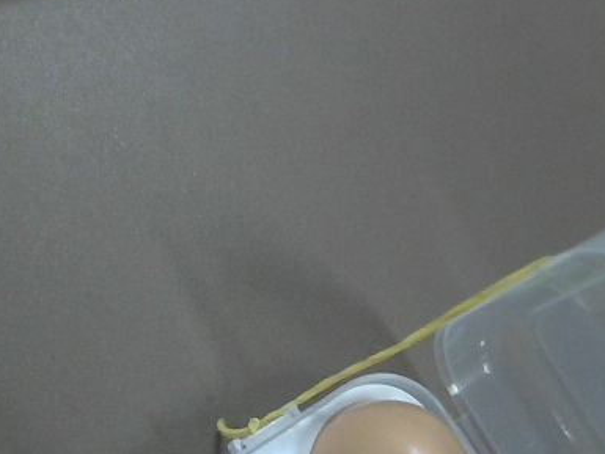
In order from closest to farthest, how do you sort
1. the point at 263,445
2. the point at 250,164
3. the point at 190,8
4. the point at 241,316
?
the point at 263,445 < the point at 241,316 < the point at 250,164 < the point at 190,8

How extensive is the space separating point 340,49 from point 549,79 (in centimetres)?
10.3

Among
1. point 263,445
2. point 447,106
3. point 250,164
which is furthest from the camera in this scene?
point 447,106

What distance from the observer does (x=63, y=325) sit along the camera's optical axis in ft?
0.750

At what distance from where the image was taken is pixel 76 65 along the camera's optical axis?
26.7cm

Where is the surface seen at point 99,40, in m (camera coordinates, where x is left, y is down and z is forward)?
(0.074, -0.068, 0.275)

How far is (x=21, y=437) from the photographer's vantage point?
0.212 meters

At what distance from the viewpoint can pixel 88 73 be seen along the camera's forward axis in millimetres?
268

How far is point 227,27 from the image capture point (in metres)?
0.295

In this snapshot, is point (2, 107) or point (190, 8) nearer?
point (2, 107)

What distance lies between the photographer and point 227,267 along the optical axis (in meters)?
0.253

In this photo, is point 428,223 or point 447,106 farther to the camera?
point 447,106

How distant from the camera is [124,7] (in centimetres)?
28.4

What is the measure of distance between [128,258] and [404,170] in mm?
115

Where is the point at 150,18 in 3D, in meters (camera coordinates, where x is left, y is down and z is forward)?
(0.058, -0.079, 0.285)

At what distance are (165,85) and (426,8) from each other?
0.129 m

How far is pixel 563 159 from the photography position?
12.69 inches

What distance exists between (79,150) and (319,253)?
0.091 m

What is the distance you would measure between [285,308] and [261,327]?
0.037 ft

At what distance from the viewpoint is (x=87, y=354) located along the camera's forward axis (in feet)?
0.746

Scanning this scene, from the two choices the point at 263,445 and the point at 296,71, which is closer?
the point at 263,445

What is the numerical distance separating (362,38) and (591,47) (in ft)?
0.405

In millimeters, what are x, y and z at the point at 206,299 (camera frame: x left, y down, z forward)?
(32, 24, 246)
